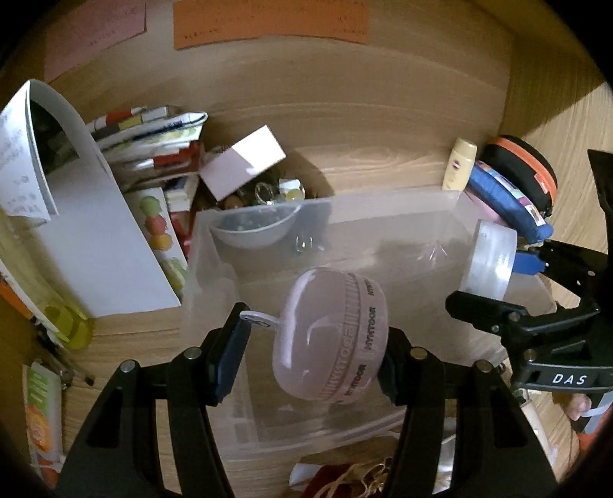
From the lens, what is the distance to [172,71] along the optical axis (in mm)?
157

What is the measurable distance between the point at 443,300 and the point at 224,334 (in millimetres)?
204

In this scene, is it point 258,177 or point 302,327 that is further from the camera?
point 258,177

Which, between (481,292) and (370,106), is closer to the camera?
(481,292)

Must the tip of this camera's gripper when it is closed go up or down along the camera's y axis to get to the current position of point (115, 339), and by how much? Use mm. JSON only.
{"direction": "down", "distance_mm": 54}

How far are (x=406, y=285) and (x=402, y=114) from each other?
0.22 metres

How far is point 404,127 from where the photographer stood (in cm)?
27.6

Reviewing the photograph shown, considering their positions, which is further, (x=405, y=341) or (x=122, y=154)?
(x=122, y=154)

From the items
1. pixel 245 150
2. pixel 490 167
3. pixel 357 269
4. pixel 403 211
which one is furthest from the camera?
pixel 490 167

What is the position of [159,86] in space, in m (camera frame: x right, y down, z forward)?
(-0.149, -0.164, 0.162)

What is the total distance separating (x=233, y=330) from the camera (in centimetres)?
8.7

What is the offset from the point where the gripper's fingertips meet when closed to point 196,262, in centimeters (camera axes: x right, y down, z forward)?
(-6.7, -2.6, 0.3)

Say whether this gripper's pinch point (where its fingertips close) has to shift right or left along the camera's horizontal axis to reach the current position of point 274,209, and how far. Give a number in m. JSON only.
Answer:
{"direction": "left", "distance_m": 0.024}

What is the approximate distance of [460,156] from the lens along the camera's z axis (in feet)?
0.93

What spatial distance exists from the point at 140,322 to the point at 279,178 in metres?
0.20

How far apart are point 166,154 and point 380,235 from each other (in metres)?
0.20

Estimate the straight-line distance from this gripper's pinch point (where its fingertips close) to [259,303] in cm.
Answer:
8.2

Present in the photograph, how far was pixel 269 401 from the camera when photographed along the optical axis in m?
0.14

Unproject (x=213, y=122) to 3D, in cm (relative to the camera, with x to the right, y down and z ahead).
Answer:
(-9.8, -13.3, 21.1)

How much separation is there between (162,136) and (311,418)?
224 mm

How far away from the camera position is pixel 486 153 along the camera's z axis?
302 mm

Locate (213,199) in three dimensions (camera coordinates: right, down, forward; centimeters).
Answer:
(-8.5, -4.4, 20.0)

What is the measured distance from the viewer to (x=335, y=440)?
0.232 ft

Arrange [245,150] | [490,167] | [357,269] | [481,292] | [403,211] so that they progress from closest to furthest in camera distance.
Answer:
[481,292] → [245,150] → [403,211] → [357,269] → [490,167]

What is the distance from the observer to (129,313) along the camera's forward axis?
0.598ft

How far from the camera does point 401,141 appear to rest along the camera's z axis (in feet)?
0.95

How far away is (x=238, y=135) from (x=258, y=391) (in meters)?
0.25
